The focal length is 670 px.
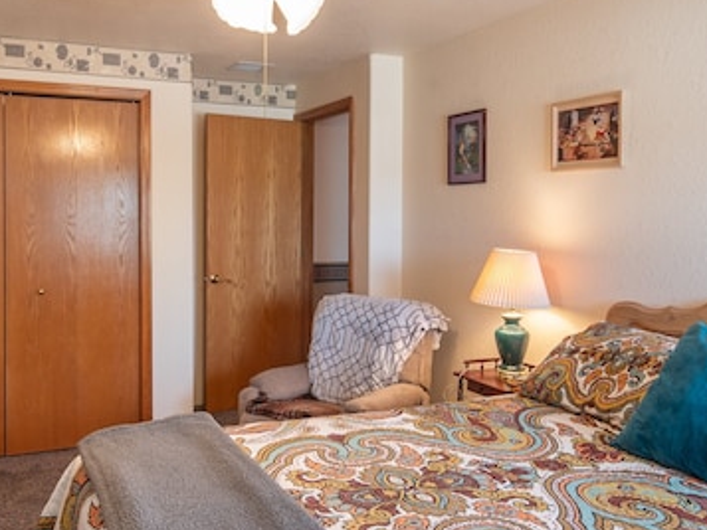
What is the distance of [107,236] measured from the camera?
12.3 ft

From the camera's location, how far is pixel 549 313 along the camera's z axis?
316cm

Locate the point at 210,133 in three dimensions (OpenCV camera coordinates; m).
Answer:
(-0.94, -0.86, 4.33)

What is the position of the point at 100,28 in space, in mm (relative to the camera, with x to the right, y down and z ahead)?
(-1315, -1225, 3369)

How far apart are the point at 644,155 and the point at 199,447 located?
2.01 meters

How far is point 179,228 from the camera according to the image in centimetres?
398

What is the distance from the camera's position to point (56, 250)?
143 inches

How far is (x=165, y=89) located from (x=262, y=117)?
0.94 metres

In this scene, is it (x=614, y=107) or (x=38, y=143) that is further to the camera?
(x=38, y=143)

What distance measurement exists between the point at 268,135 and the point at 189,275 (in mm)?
1155

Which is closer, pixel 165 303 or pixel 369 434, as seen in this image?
pixel 369 434

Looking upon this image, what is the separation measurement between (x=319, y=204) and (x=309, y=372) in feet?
6.23

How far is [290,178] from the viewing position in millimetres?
4610

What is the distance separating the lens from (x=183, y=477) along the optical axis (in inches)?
62.4

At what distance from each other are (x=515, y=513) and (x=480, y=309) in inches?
80.1

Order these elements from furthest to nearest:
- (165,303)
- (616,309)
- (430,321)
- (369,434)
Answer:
(165,303), (430,321), (616,309), (369,434)

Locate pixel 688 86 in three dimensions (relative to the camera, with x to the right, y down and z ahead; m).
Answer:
(1.19, -0.65, 2.54)

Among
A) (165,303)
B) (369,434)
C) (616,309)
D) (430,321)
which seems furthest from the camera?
(165,303)

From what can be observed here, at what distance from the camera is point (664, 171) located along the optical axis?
2.63 meters

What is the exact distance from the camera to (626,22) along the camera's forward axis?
2751 millimetres

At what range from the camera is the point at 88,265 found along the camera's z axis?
12.2ft

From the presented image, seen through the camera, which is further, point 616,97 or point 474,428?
point 616,97

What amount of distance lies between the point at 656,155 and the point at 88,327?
2985mm
